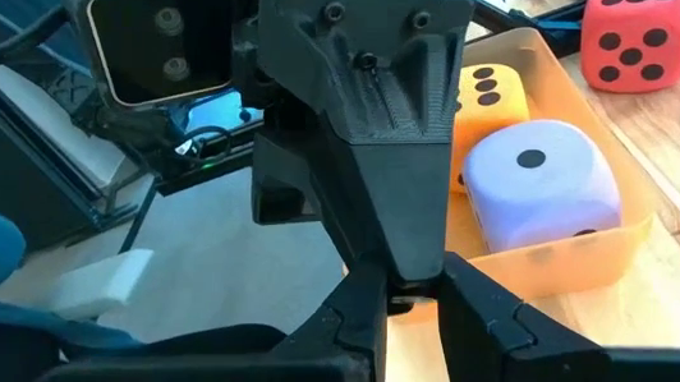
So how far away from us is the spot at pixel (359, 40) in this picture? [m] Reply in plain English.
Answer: About 0.11 meters from the camera.
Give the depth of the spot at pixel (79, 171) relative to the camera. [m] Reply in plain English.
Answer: About 2.48 meters from the camera.
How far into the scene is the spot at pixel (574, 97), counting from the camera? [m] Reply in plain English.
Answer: Maybe 0.29 meters.
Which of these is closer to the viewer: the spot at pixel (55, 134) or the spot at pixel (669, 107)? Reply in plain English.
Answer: That would be the spot at pixel (669, 107).
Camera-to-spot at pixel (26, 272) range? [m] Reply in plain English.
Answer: Approximately 2.40 meters.
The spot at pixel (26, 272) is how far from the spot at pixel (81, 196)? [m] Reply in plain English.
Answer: The distance is about 0.52 meters.
